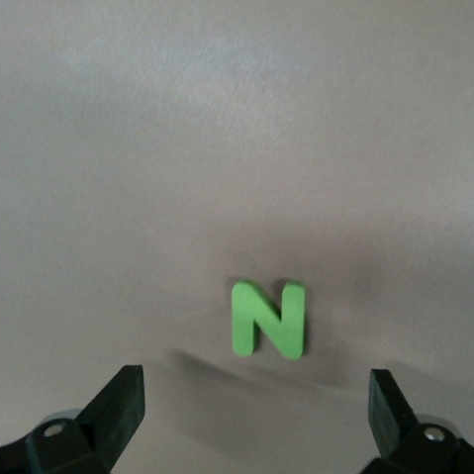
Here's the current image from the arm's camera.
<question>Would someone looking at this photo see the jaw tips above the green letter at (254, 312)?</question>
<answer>no</answer>
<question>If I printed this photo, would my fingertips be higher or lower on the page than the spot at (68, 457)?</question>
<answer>higher</answer>
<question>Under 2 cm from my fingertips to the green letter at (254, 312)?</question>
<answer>no</answer>
